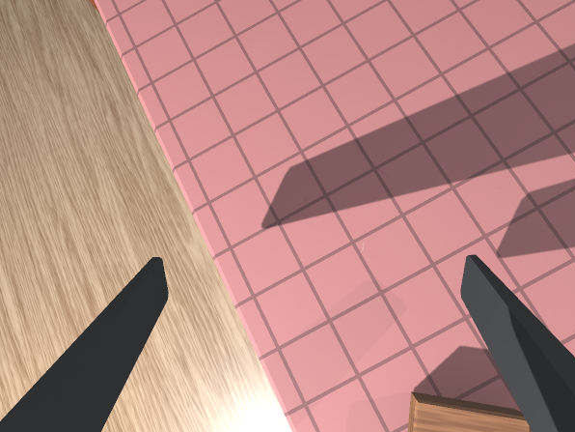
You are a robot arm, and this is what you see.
The displacement from the fingertips to point (x=256, y=80) in the end-effector frame is 2.5 centimetres left, 5.1 centimetres up and 7.6 centimetres forward.
Aiming the tool tip at point (x=288, y=208) without moving forward requires 1.0 centimetres left and 0.7 centimetres up.
The approach-axis offset between the TCP and point (x=288, y=208) is 3.9 centimetres.
